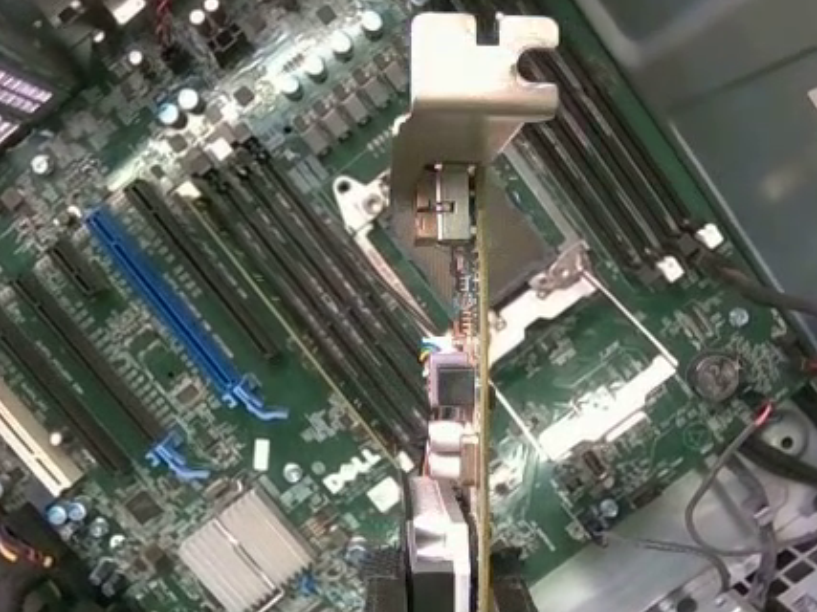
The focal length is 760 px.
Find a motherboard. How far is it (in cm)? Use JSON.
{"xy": [165, 327], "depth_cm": 31.8}
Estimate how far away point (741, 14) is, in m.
0.222
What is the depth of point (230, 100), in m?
0.306
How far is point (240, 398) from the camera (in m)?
0.308
